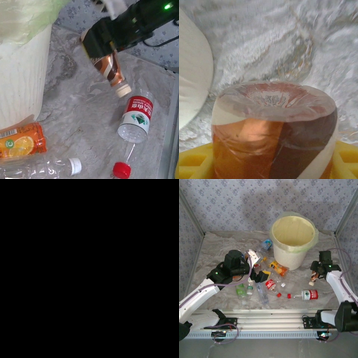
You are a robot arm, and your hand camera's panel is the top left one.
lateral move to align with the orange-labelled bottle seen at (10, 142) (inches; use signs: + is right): -5
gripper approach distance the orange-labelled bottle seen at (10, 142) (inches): 8
